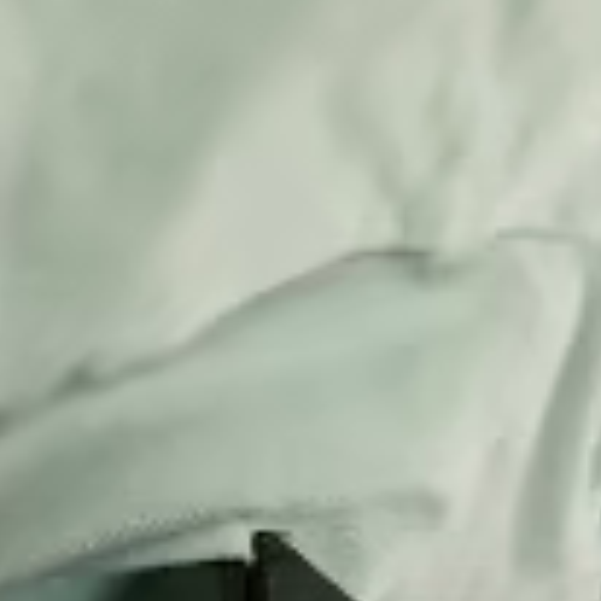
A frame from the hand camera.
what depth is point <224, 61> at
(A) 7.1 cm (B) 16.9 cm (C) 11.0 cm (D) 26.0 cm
(B) 16.9 cm
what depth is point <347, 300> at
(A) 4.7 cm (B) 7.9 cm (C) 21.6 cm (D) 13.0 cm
(C) 21.6 cm
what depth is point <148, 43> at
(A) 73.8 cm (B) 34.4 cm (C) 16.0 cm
(C) 16.0 cm
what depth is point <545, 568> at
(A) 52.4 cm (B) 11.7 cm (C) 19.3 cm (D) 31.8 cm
(D) 31.8 cm
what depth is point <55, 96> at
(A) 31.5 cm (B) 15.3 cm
(B) 15.3 cm
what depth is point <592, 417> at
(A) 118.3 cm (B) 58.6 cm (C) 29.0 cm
(C) 29.0 cm
